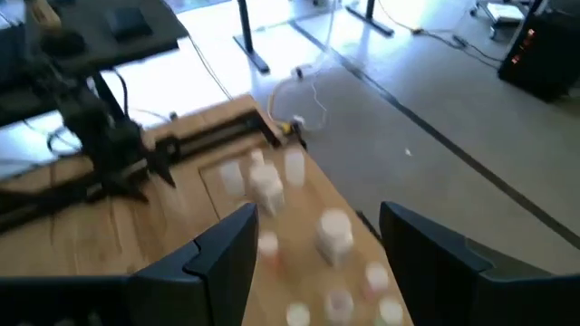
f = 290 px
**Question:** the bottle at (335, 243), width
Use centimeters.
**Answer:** The bottle at (335, 243): about 4.8 centimeters.

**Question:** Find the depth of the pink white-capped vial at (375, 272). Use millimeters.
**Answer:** Maybe 358 millimeters.

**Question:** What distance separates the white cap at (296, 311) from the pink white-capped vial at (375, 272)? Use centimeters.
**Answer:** roughly 10.7 centimeters

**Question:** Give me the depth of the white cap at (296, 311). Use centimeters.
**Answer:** The white cap at (296, 311) sits about 33.1 centimeters away.

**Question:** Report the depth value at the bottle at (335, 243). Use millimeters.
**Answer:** Estimated at 372 millimeters.

